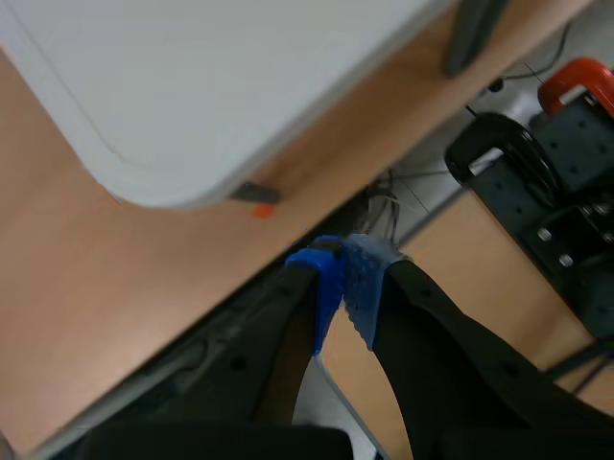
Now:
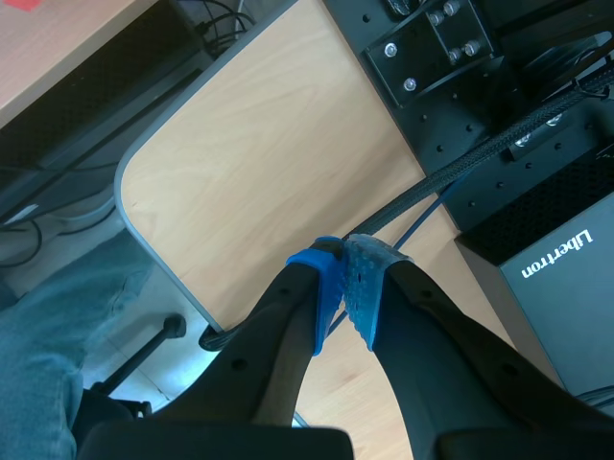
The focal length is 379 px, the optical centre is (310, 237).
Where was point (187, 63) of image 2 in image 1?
[350, 223]
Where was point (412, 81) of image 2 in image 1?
[567, 258]
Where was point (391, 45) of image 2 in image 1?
[546, 231]
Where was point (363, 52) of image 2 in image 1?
[517, 234]
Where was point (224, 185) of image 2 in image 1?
hidden
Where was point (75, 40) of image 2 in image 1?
[294, 236]
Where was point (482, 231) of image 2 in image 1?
out of view
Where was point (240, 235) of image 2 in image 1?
hidden
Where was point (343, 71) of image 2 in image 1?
[501, 248]
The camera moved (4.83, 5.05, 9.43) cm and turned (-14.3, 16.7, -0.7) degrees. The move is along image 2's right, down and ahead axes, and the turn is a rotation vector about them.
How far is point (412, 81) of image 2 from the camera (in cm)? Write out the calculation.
Same point in image 1: (567, 258)
Lens distortion: small
With the camera's turn undone = (567, 258) rotated by (14.3, -16.7, 0.7) degrees = (432, 168)
Parallax in y = 168 - 81 = 87 px
Pixels from centre = 168 - 237 = -69 px
Depth = (focal length * move down - pixels from centre * move ahead) / parallax = (379 * 5.05 - (-69) * 9.43) / 87 = (1913.95 - (-650.67)) / 87 = 2564.62 / 87 = 29.5 cm
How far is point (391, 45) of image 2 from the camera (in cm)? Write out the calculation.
Same point in image 1: (546, 231)
Lens distortion: small
With the camera's turn undone = (546, 231) rotated by (14.3, -16.7, 0.7) degrees = (418, 142)
Parallax in y = 142 - 45 = 97 px
Pixels from centre = 142 - 237 = -95 px
Depth = (focal length * move down - pixels from centre * move ahead) / parallax = (379 * 5.05 - (-95) * 9.43) / 97 = (1913.95 - (-895.85)) / 97 = 2809.8 / 97 = 29.0 cm
